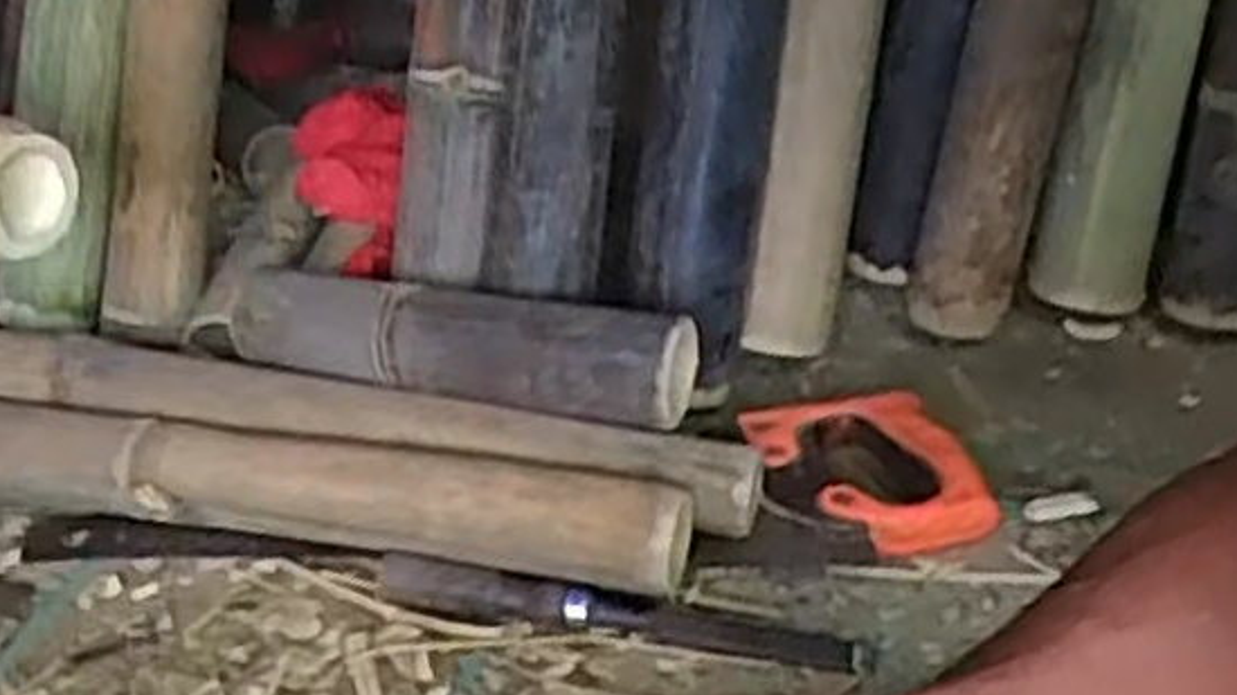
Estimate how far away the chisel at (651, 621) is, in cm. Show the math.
Edge pixels: (378, 576), (865, 660)
Physical span across the line of sight ~ 24.2 cm
Span in the image = sqrt((865 - 378)**2 + (660 - 576)**2) = 494 px
Focal length ~ 1570 px
Distance = focal length * physical span / span in the image = 1570 * 24.2 / 494 = 76.9 cm
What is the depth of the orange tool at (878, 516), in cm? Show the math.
Edge pixels: (738, 417), (1003, 517)
Physical span across the line of sight ~ 14.9 cm
Span in the image = sqrt((1003 - 738)**2 + (517 - 417)**2) = 283 px
Distance = focal length * physical span / span in the image = 1570 * 14.9 / 283 = 82.7 cm
